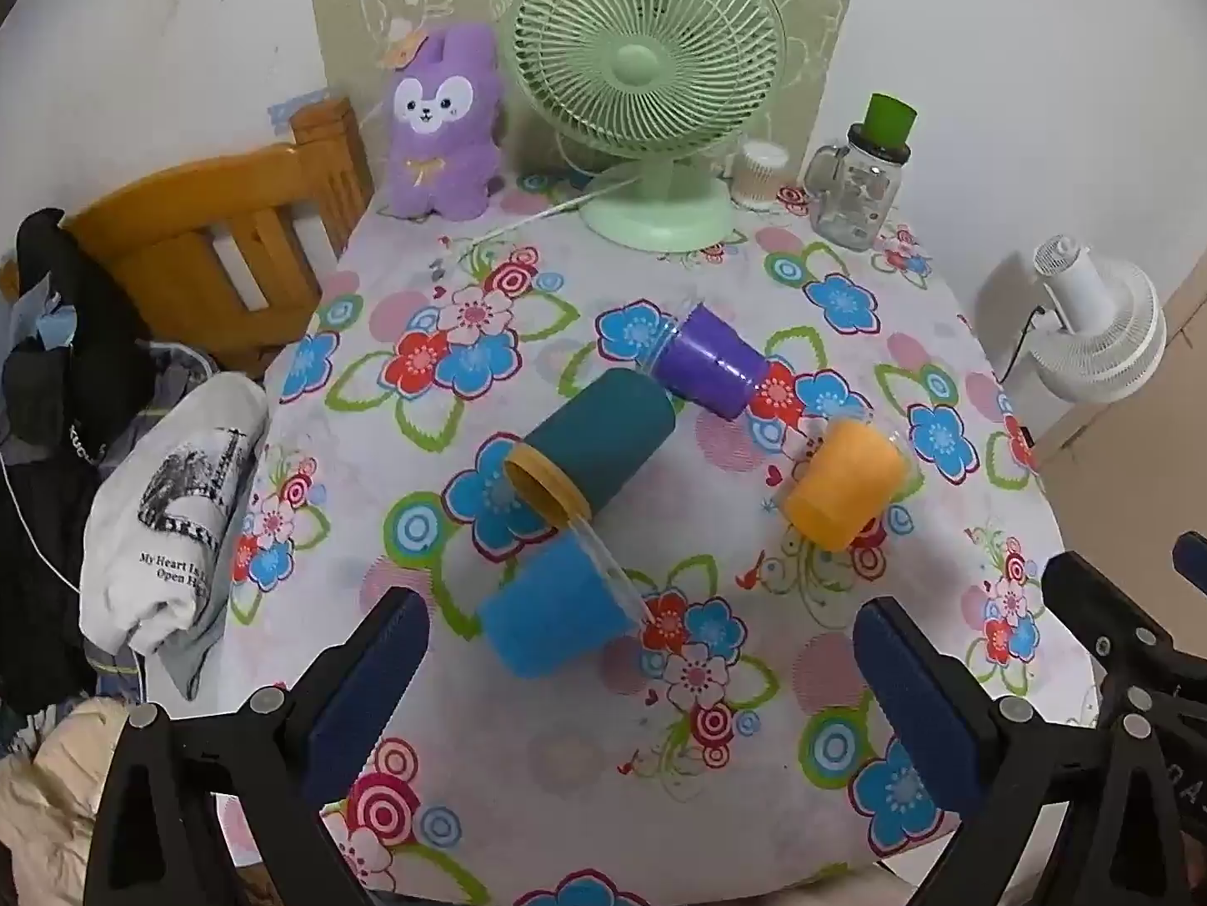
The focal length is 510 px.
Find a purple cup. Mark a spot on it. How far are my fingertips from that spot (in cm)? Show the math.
Where the fingertips would meet: at (636, 578), depth ≈ 13.1 cm
Purple cup: at (695, 358), depth ≈ 35.8 cm
Ahead = object depth - fingertip depth = 35.8 - 13.1 = 22.7 cm
Right of the fingertips ≈ 4.2 cm
Down from the fingertips ≈ -9.6 cm
Distance = √(ahead² + right² + down²) = √(22.7² + 4.2² + (-9.6)²) = 25.0 cm
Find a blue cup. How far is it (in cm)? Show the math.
Pixel: (570, 599)
Edges: (524, 564), (590, 652)
Span in pixels = √((590 - 524)² + (652 - 564)²) = 110 px
Physical span ≈ 6.0 cm
Depth = focal length × physical span / span in pixels = 510 × 6.0 / 110 = 27.8 cm
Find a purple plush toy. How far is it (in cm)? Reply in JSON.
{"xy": [445, 98], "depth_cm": 40.9}
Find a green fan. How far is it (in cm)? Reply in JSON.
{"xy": [643, 42], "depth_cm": 27.8}
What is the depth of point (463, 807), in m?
0.238
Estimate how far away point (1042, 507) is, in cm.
37.8
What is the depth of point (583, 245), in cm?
49.8
